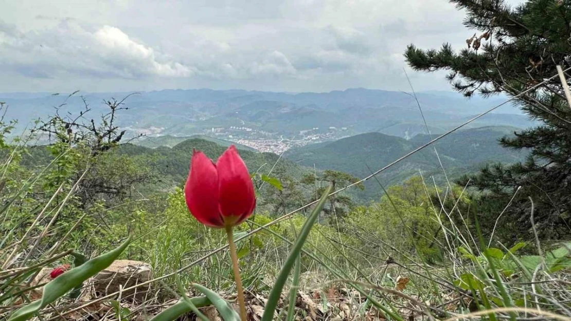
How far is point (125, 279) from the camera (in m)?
0.463
